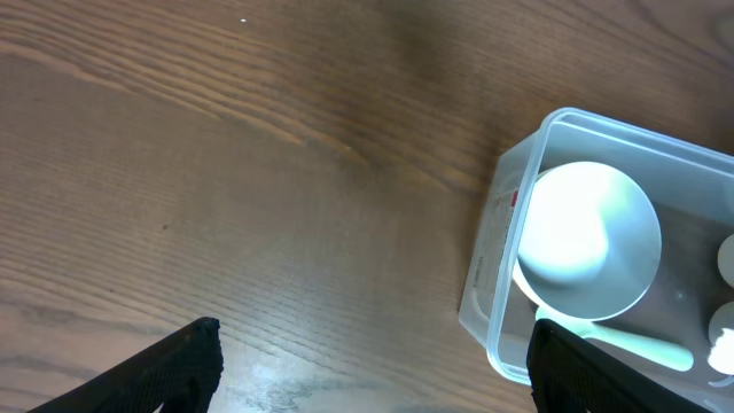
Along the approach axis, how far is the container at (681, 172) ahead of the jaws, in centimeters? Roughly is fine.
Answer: Approx. 20 cm.
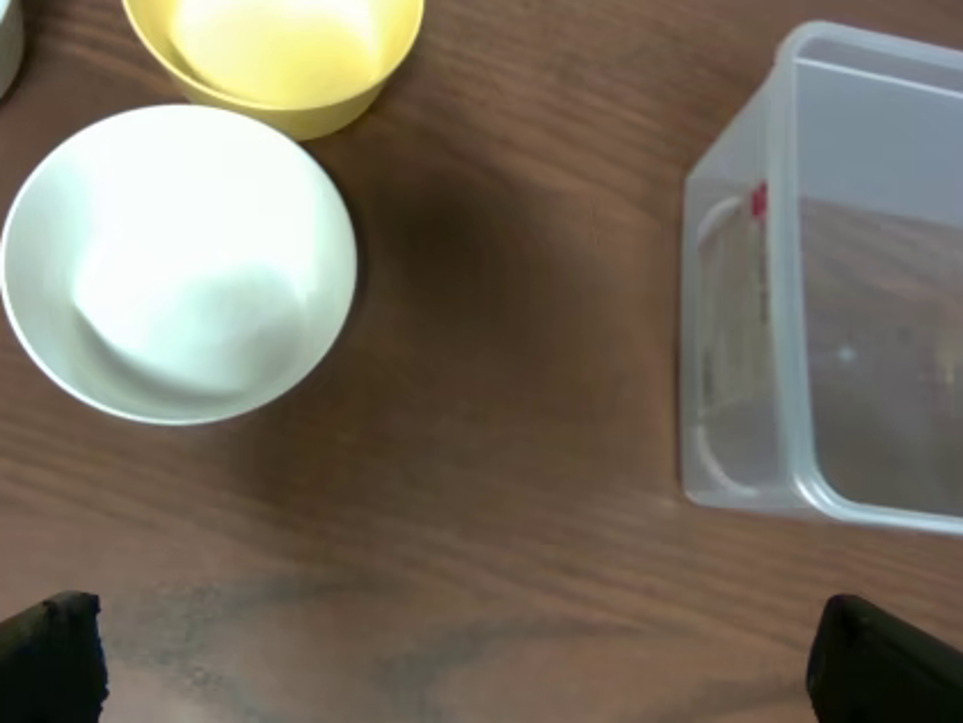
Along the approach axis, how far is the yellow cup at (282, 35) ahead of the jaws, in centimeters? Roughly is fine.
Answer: Approx. 30 cm.
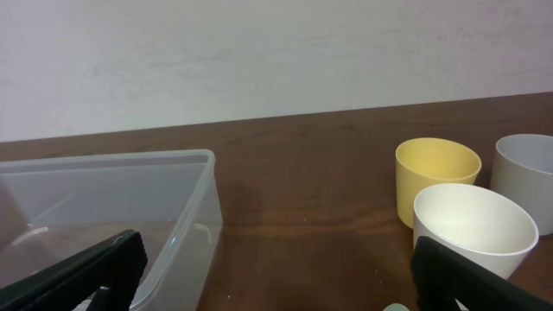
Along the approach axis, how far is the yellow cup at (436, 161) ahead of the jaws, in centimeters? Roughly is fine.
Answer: Approx. 20 cm.
